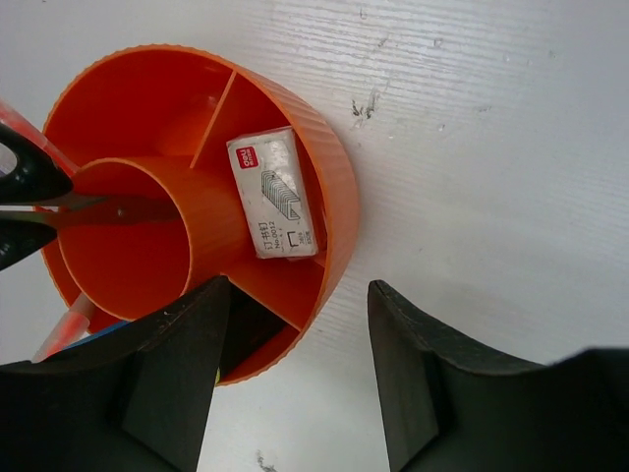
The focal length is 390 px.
1. Am I closer to the pinkish pen at <67, 333> or to the grey-white box at <275, 197>? Answer in a sentence.
The answer is the grey-white box.
2. What forward distance along the tool axis separates the fingertips from the orange-red container at <335, 172>? Measure in inches. A rough figure will do. Tell me briefly.
2 inches.
3. Is the orange-red container at <335, 172> right of the gripper or left of it? Tell me briefly.
Right, that's it.
